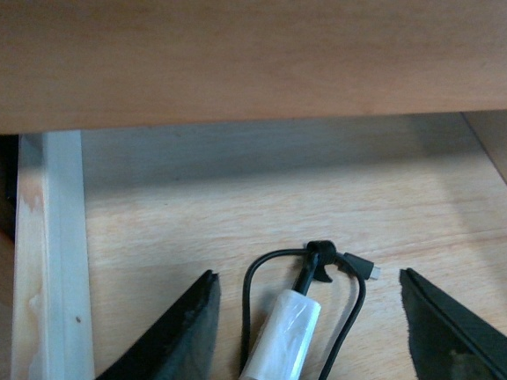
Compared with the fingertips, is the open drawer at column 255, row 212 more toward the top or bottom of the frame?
The open drawer at column 255, row 212 is closer to the top edge than the fingertips.
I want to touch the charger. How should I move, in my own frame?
I'd say 0.6 centimetres left, 7.4 centimetres down and 3.9 centimetres forward.
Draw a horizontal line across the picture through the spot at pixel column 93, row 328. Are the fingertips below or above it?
The fingertips appear above the spot at pixel column 93, row 328 in the picture.
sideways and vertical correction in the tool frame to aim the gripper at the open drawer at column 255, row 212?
The alignment correction needed for the open drawer at column 255, row 212 in the gripper frame is 2.1 centimetres left and 5.7 centimetres down.
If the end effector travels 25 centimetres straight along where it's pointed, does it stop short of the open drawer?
No.
